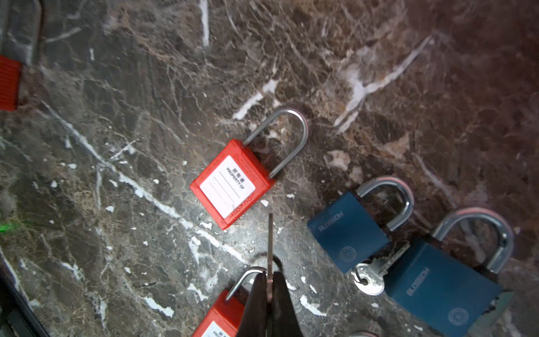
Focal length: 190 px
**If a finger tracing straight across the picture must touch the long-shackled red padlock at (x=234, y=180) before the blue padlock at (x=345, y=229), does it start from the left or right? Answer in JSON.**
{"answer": "left"}

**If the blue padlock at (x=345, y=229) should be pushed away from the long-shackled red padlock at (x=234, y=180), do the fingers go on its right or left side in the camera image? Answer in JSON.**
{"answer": "left"}

